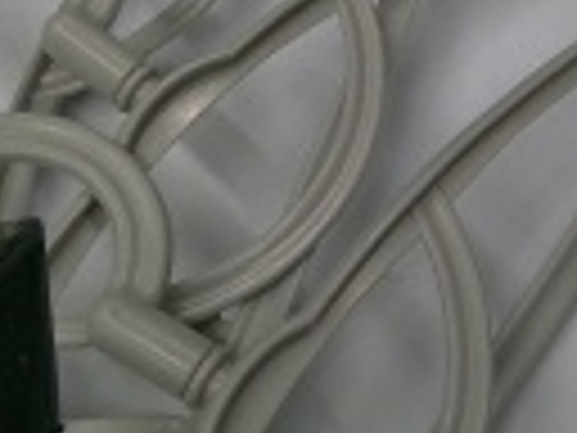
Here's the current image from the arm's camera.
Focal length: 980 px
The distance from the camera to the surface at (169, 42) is 29.2 centimeters.
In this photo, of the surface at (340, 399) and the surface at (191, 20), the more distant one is the surface at (191, 20).
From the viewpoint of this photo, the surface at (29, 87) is 28.1 centimeters away.
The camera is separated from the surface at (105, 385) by 23.7 centimeters.
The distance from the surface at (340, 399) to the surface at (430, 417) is 2.1 centimeters.
